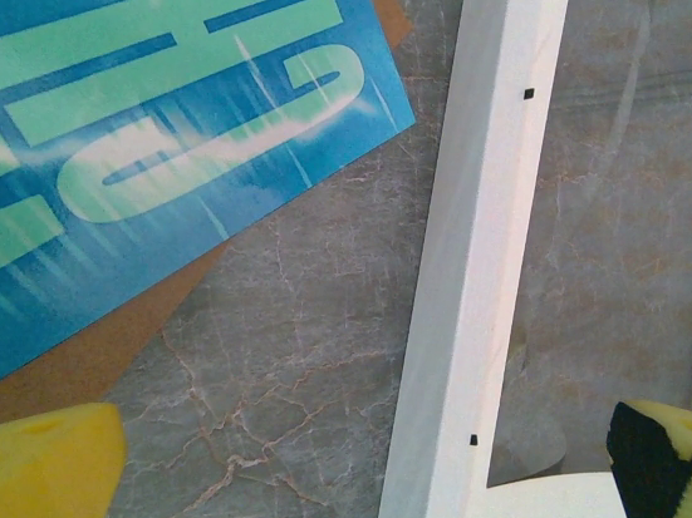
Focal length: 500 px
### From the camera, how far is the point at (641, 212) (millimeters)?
318 mm

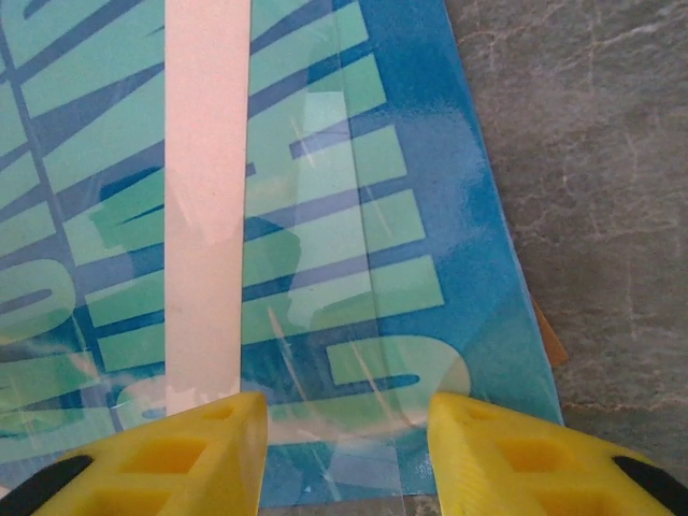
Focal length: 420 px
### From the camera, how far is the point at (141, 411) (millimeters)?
123 mm

